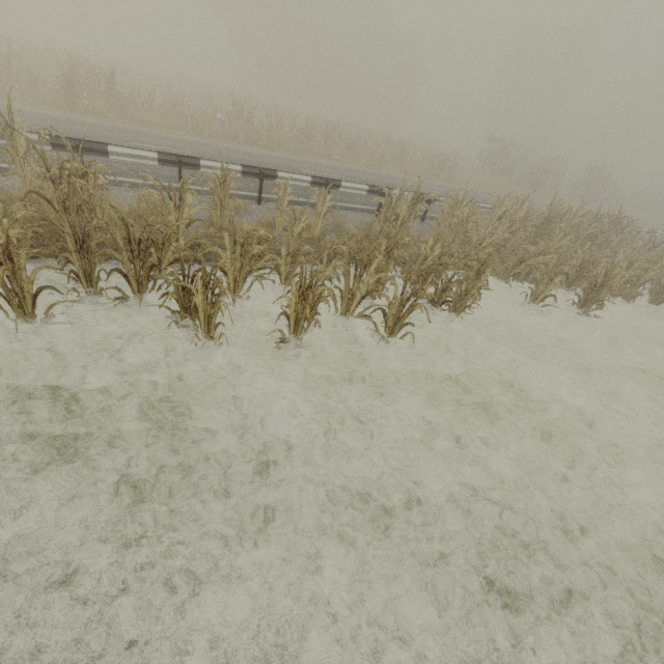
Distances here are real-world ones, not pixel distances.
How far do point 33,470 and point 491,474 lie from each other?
542 cm

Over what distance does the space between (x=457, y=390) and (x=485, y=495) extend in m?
1.97

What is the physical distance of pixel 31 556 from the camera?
2826 mm

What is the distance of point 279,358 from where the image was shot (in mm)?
5578

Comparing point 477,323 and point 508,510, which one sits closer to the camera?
point 508,510

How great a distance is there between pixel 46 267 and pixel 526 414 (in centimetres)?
750

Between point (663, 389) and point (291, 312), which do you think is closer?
point (291, 312)

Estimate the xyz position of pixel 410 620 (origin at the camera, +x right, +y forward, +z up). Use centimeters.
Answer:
(72, 307, -267)

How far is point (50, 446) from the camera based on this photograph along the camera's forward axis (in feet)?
11.8

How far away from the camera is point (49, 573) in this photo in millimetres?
2766

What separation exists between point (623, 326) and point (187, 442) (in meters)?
12.4

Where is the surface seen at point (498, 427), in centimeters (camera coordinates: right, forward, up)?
(272, 543, -157)

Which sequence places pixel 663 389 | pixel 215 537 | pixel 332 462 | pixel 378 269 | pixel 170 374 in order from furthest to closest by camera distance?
1. pixel 663 389
2. pixel 378 269
3. pixel 170 374
4. pixel 332 462
5. pixel 215 537

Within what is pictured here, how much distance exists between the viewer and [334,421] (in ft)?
15.6

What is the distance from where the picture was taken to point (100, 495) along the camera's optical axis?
3316 millimetres

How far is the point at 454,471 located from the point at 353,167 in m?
17.0

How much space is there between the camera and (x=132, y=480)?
11.5ft

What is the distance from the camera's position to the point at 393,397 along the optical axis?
5.43 meters

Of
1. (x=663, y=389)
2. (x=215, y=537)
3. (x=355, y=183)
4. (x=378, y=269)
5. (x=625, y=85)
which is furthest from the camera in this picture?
(x=625, y=85)

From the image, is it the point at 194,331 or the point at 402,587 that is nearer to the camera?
the point at 402,587
